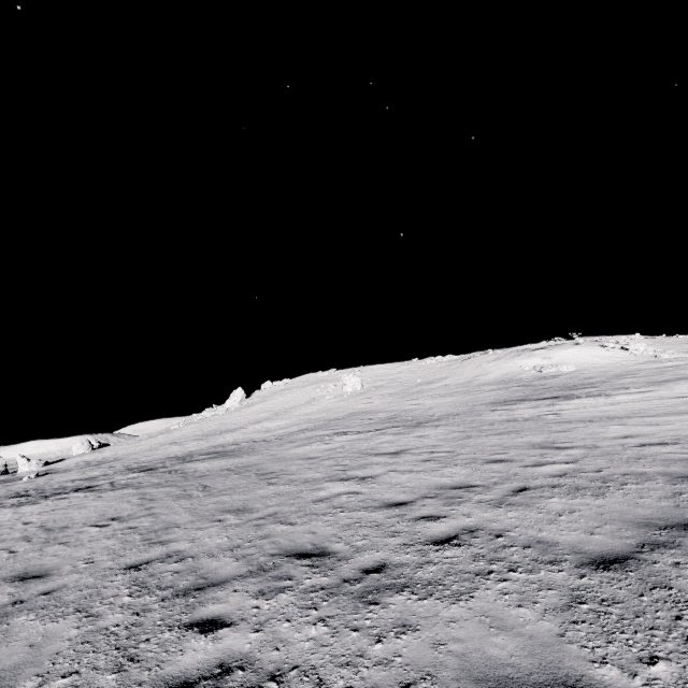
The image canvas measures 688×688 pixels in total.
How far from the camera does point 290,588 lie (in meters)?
4.95

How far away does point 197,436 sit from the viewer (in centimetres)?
3847

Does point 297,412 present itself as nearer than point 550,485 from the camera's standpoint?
No

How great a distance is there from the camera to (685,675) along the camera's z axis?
106 inches

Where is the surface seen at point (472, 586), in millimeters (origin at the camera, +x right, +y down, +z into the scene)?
(1613, 3044, 4320)

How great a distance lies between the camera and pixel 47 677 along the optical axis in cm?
386

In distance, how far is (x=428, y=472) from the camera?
32.8 feet

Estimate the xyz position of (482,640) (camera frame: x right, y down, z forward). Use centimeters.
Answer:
(137, 293, 340)

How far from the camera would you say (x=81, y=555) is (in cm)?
773

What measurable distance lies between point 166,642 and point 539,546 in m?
5.14

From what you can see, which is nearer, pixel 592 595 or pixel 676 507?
pixel 592 595

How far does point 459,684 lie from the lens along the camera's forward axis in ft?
9.65

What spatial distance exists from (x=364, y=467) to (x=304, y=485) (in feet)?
7.33

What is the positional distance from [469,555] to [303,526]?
360 cm

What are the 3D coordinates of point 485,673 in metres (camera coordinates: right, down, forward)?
(1.24, 2.88, 3.01)

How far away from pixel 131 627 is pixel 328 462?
919 cm

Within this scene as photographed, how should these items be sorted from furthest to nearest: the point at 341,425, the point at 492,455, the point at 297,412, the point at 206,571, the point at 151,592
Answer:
the point at 297,412
the point at 341,425
the point at 492,455
the point at 206,571
the point at 151,592

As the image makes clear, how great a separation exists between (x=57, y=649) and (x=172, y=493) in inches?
344

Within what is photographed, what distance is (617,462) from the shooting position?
832 centimetres

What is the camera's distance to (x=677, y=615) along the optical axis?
10.9ft

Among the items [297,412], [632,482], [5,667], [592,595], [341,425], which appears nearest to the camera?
[592,595]

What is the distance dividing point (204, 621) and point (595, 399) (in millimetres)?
20344

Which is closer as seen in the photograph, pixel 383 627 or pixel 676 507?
pixel 383 627
